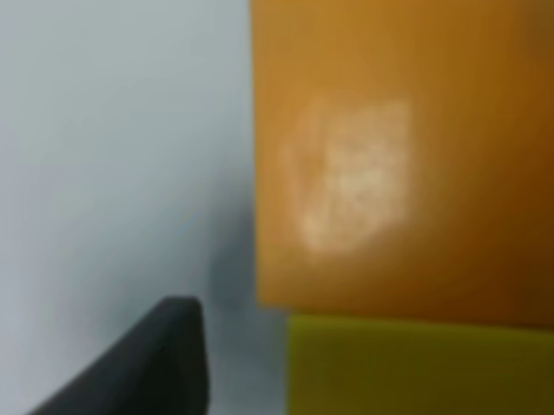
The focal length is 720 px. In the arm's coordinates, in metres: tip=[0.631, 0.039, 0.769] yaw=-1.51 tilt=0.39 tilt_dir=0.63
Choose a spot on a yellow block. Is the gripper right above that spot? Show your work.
Yellow block: pixel (450, 376)
Going straight down, the gripper lands at: (372, 324)
Offset right in the picture ~ 0.014 m
Offset up in the picture ~ 0.001 m
Picture right, in the arm's axes = (cos(yaw), sin(yaw)) = (cos(-1.51), sin(-1.51)) = (0.061, -0.998)
Picture up, in the arm's axes = (-sin(yaw), cos(yaw)) = (0.998, 0.061)
Move = offset right * picture right + offset up * picture up = 0.014 * (0.061, -0.998) + 0.001 * (0.998, 0.061) = (0.002, -0.014) m
Target = tip + move = (0.631, 0.039) + (0.002, -0.014) = (0.633, 0.025) m
Distance to move = sqrt(0.002**2 + (-0.014)**2) = 0.014 m
Lined up (within 0.02 m)? 0.014 < 0.02, so yes
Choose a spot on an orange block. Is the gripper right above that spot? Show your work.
Orange block: pixel (426, 146)
Going straight down, the gripper lands at: (372, 324)
Offset right in the picture ~ 0.011 m
Offset up in the picture ~ 0.032 m
Picture right, in the arm's axes = (cos(yaw), sin(yaw)) = (cos(-1.51), sin(-1.51)) = (0.061, -0.998)
Picture up, in the arm's axes = (-sin(yaw), cos(yaw)) = (0.998, 0.061)
Move = offset right * picture right + offset up * picture up = 0.011 * (0.061, -0.998) + 0.032 * (0.998, 0.061) = (0.033, -0.009) m
Target = tip + move = (0.631, 0.039) + (0.033, -0.009) = (0.664, 0.030) m
Distance to move = sqrt(0.033**2 + (-0.009)**2) = 0.034 m
Lined up (within 0.02 m)? 0.034 >= 0.02, so no
